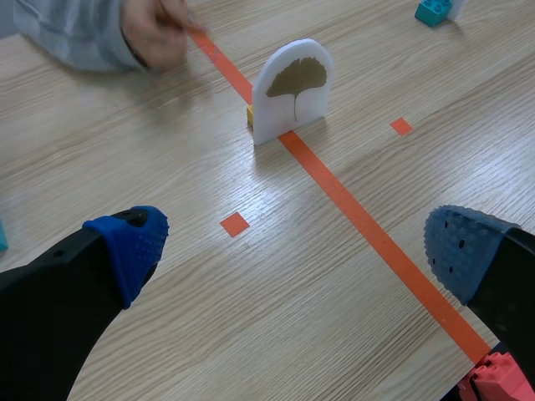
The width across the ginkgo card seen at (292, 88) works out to 8.3 centimeters.
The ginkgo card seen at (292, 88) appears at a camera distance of 30.4 centimeters.
